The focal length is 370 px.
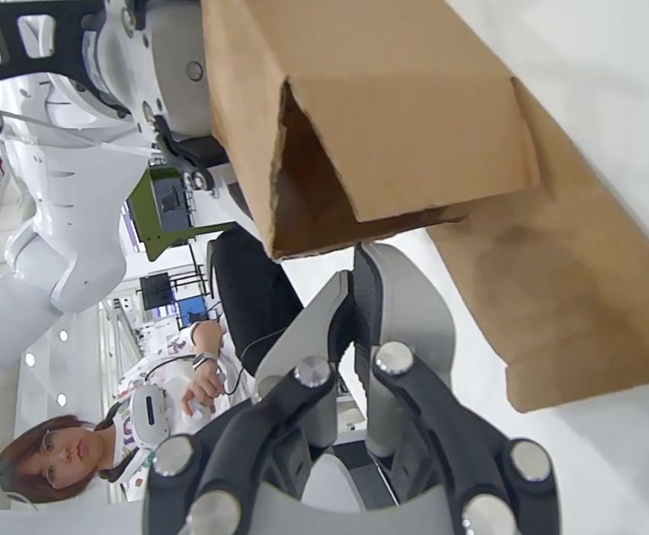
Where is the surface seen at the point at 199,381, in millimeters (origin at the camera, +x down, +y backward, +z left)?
(259, -867, 287)

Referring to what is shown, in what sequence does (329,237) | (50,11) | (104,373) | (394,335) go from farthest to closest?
(104,373) > (50,11) > (329,237) > (394,335)

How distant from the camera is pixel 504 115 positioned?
10.3 centimetres

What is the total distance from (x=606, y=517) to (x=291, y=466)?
5.01 inches

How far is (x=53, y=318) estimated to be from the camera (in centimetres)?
46.7

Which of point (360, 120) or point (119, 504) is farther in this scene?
point (119, 504)

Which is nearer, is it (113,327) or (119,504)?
(119,504)

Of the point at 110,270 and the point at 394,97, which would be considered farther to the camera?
the point at 110,270

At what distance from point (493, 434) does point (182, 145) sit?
163 mm

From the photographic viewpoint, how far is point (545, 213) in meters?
0.108

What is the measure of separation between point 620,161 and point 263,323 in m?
0.729

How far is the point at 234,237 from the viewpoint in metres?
0.729

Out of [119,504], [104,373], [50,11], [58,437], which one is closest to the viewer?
[50,11]

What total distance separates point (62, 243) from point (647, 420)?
0.488 m

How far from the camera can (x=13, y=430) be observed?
4311 millimetres

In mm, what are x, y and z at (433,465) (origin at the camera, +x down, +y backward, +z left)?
(38, -66, -21)

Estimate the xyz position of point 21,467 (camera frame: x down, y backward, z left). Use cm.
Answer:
(44.1, -82.8, 67.1)

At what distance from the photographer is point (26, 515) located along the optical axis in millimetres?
364

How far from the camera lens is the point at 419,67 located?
0.098m

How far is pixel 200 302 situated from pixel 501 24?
523.4 centimetres

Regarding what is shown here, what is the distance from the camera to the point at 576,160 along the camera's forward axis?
0.309ft

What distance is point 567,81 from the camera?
0.305ft

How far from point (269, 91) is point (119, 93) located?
127 millimetres
